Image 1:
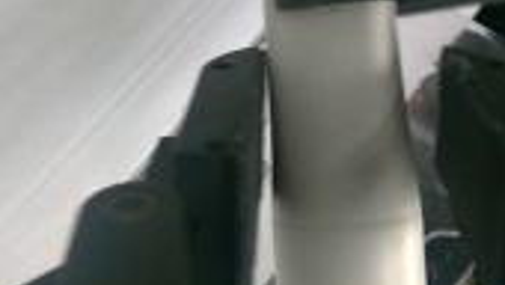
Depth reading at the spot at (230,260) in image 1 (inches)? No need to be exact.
3 inches.
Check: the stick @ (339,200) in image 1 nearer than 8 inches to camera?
Yep.
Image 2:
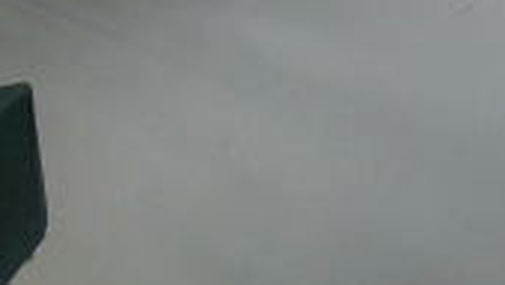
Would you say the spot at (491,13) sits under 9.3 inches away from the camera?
Yep.
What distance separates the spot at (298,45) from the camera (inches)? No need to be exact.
8 inches.
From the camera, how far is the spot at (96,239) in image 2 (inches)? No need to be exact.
7 inches.
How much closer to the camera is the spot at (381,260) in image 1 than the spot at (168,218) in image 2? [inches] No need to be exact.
3 inches.
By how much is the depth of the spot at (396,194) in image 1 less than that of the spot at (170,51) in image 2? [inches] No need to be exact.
4 inches.
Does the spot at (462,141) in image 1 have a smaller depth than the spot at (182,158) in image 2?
Yep.
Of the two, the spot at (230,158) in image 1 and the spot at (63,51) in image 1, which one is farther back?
The spot at (63,51) in image 1.
